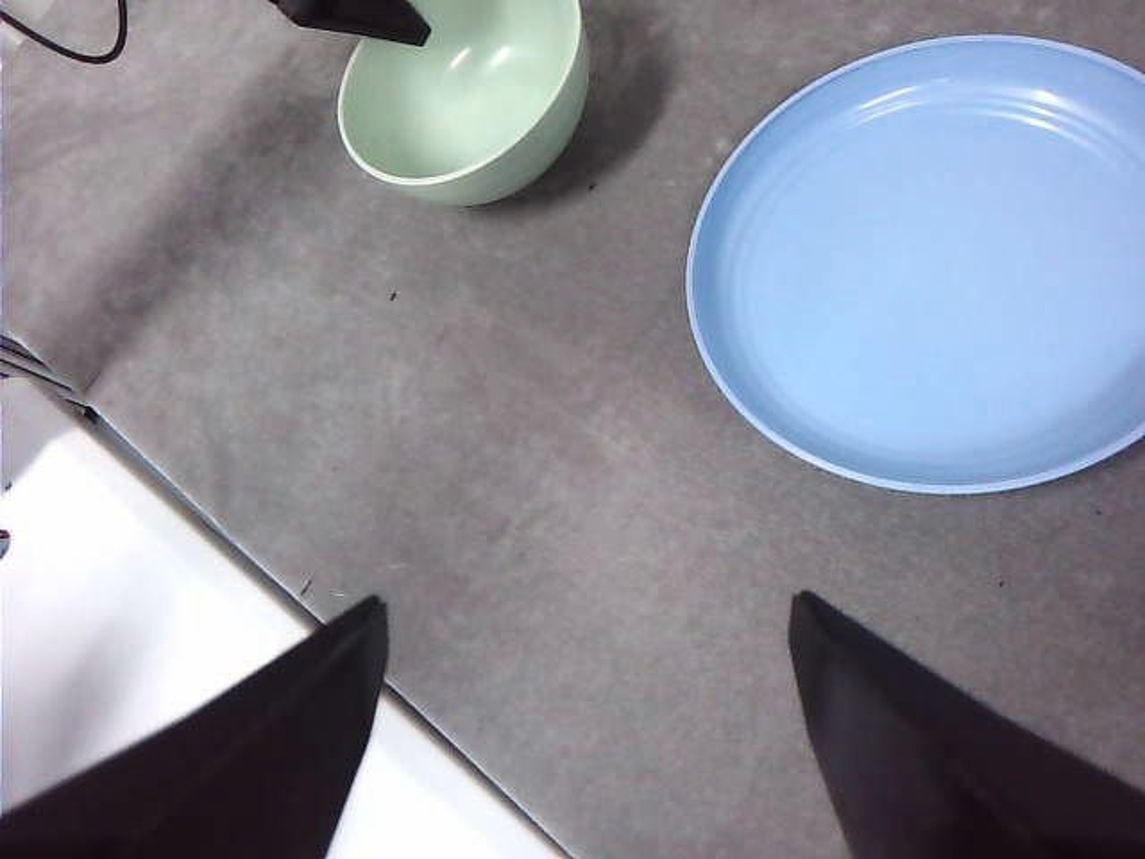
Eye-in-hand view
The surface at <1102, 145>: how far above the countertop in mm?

~0 mm

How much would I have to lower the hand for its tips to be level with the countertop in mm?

~210 mm

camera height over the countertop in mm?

~328 mm

